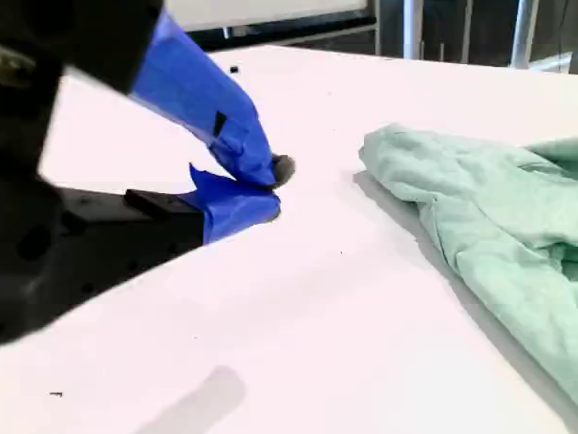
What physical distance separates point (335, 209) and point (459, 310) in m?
0.04

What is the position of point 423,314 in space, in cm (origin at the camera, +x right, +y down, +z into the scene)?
(2.6, 1.9, 7.2)

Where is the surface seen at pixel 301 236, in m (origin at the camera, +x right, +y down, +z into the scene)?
(0.003, 0.005, 0.095)

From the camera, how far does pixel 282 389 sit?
6.3 centimetres

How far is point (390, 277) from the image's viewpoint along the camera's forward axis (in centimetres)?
8.1

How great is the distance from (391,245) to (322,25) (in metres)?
0.27

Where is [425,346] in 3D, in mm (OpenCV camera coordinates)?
(25, 23, 67)

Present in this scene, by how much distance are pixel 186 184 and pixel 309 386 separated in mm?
79

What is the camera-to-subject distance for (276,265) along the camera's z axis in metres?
0.09

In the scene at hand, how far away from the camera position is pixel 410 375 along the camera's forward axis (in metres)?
0.06

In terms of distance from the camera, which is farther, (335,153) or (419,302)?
(335,153)

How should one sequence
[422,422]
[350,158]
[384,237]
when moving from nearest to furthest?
[422,422]
[384,237]
[350,158]

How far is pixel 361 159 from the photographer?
116 mm

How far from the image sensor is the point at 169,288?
8.5 cm

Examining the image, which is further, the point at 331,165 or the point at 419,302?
the point at 331,165

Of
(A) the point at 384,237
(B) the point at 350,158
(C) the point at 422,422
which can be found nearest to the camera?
(C) the point at 422,422

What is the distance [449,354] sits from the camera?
6.5cm

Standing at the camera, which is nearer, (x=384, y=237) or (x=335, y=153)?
(x=384, y=237)

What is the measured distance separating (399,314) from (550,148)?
0.229 ft

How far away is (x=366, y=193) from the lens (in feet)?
0.35

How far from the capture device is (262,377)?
0.07 m

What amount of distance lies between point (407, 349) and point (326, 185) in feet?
0.19
